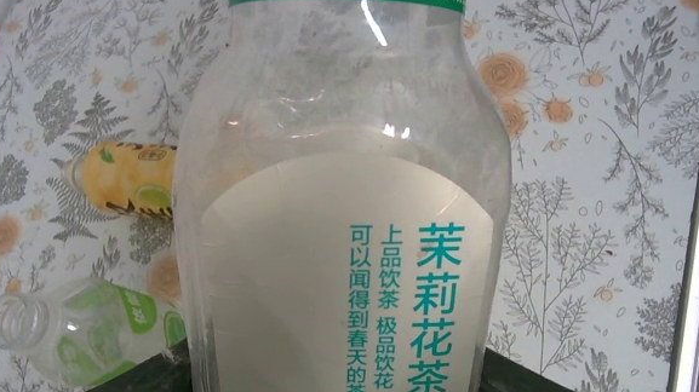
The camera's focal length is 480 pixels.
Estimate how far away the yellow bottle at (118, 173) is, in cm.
40.0
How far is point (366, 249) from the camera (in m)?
0.067
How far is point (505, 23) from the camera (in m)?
0.397
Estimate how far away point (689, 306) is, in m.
0.314
